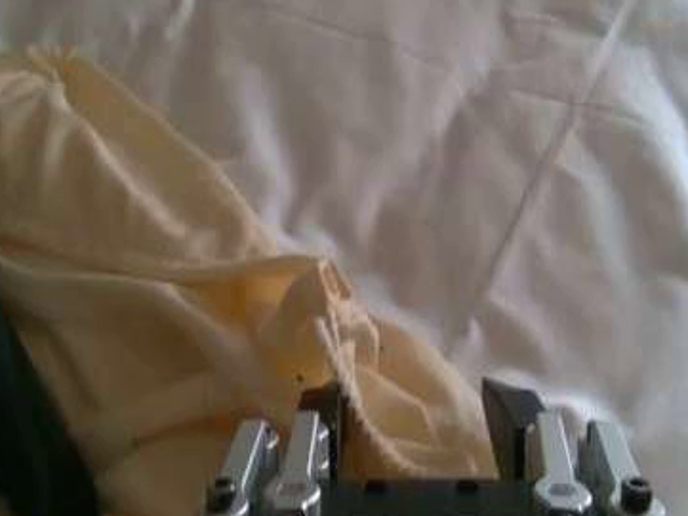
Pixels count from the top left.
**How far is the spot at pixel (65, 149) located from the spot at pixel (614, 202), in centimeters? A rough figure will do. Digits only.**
33

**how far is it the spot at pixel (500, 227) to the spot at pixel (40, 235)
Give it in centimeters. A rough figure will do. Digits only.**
25

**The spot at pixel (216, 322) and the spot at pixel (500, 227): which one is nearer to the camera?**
spot at pixel (216, 322)

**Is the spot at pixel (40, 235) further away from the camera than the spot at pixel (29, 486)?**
Yes

